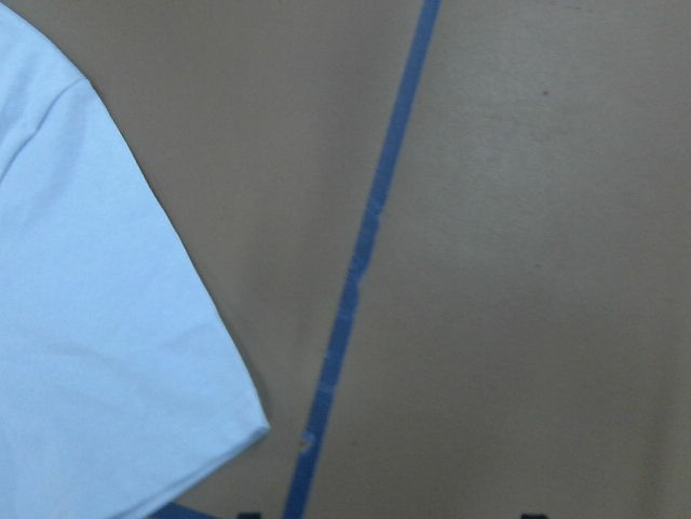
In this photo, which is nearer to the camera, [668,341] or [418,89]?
[668,341]

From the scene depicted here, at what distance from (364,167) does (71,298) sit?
17.5 centimetres

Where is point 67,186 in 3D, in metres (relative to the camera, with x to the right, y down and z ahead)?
(-0.158, -0.040, 0.281)

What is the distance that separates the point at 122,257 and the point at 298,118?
12.6 cm

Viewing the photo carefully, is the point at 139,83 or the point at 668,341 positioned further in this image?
the point at 139,83

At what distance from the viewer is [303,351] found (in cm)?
25.8

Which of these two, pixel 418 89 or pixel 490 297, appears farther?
pixel 418 89

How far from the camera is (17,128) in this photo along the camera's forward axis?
0.295 m

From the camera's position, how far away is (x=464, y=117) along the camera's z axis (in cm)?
28.0

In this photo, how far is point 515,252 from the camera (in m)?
0.260

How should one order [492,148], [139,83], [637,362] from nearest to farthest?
[637,362] → [492,148] → [139,83]

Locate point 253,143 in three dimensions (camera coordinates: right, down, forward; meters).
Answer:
(-0.054, -0.066, 0.286)

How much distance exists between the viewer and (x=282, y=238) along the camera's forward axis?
272 millimetres

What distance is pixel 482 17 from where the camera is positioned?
294 millimetres

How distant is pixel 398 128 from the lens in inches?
11.07

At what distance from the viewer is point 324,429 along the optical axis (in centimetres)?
24.9

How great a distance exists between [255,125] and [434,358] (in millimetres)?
164

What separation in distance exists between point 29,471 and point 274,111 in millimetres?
232

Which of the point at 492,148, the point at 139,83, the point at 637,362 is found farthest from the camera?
the point at 139,83

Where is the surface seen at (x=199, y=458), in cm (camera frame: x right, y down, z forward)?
(-7.4, 10.0, 24.9)

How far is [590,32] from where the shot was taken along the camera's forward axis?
0.286m
